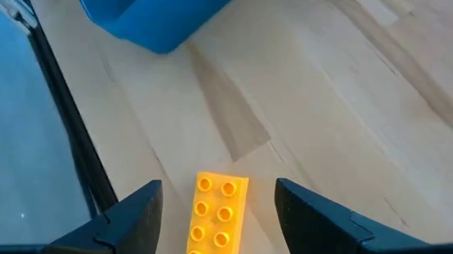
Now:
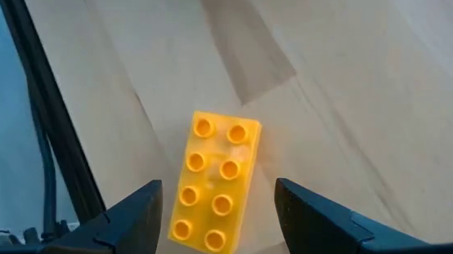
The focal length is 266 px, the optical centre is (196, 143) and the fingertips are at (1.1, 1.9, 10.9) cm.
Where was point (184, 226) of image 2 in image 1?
out of view
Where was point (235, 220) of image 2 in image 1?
[231, 250]
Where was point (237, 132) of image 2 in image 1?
[228, 188]
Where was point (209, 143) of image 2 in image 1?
[209, 195]
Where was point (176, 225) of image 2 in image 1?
out of view
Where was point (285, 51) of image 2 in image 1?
[262, 122]
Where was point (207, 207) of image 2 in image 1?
[210, 241]
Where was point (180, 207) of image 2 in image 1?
[191, 241]
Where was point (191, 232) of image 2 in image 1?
out of view
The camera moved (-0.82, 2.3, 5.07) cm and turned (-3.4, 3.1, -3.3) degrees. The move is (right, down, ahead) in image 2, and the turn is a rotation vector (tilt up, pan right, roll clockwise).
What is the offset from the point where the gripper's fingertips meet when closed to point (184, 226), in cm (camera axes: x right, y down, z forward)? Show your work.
Match in image 1: out of view, so can't triangulate
Estimated depth ≈ 12.0 cm
Right of the camera = (x − centre x) × depth / focal length = (184 − 196) × 12.0 / 266 = -0.5 cm
Down from the camera = (y − centre y) × depth / focal length = (226 − 143) × 12.0 / 266 = 3.7 cm
From the fingertips = (right, down, depth) − fingertips = (-0.5, 3.7, 12.0) − (1.1, 1.9, 10.9) = (-1.6, 1.8, 1.1) cm
Would the fingertips close on that exact spot? no
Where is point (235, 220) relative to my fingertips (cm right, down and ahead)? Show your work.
Match in image 1: (231, 250)
Lens distortion: small
Corrected for the turn = (231, 250) rotated by (3.4, -3.1, 3.3) degrees = (210, 233)
Parallax in x = 210 − 235 = -25 px
Pixels from centre = 210 − 196 = 14 px
Depth = (focal length × move right − pixels from centre × move ahead) / parallax = (266 × (-0.82) − 14 × 5.07) / (-25) = (-218.12 − 70.98) / (-25) = -289.1 / (-25) = 11.6 cm
Right of the camera = (x − centre x) × depth / focal length = (235 − 196) × 11.6 / 266 = 1.7 cm
Down from the camera = (y − centre y) × depth / focal length = (220 − 143) × 11.6 / 266 = 3.4 cm
From the fingertips = (right, down, depth) − fingertips = (1.7, 3.4, 11.6) − (1.1, 1.9, 10.9) = (0.6, 1.5, 0.7) cm
Would the fingertips close on that exact spot? maybe
